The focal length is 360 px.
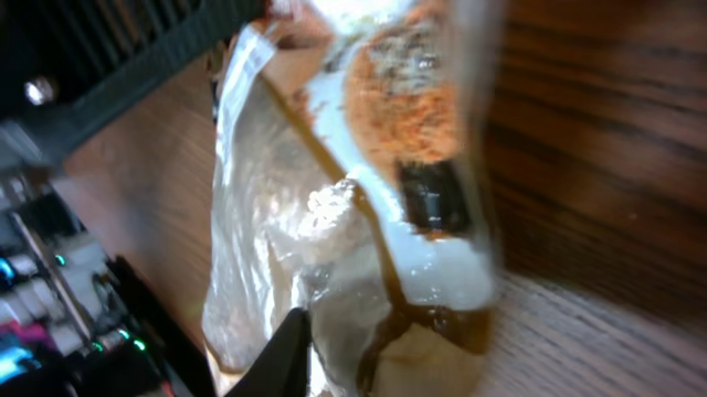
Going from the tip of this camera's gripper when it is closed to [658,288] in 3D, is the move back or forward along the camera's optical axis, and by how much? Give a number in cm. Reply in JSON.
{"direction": "back", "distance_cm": 2.2}

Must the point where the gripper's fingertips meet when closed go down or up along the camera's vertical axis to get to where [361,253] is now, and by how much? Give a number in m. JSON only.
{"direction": "up", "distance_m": 0.019}

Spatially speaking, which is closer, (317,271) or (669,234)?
(669,234)

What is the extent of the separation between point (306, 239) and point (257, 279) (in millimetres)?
39

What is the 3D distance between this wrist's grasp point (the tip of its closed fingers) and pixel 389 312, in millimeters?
12

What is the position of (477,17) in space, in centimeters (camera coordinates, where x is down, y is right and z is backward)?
(-3.9, 2.7, -7.6)

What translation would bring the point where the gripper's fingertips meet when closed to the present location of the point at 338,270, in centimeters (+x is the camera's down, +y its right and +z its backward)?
(-1.3, -0.3, -1.2)

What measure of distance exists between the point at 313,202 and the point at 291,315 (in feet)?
0.123

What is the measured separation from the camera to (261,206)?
0.415 ft

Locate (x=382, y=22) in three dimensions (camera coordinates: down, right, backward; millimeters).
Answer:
(-41, 8, -83)

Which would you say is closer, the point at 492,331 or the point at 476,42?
the point at 476,42

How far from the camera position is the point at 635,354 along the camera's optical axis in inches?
3.17

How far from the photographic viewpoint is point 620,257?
0.075m

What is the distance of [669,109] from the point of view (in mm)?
62

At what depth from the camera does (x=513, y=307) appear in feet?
0.319

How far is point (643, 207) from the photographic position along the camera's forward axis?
6.9 cm

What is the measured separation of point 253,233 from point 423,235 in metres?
0.068

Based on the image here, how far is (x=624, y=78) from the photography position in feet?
0.210

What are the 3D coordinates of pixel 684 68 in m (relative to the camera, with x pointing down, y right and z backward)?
(-0.021, 0.055, -0.059)

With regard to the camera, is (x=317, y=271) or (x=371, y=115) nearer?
(x=371, y=115)

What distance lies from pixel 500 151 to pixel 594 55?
1.02 inches

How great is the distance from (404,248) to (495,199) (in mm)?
26

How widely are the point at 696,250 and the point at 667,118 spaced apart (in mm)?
26

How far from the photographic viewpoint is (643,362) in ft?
0.263

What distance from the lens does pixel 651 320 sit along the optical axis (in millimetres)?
76
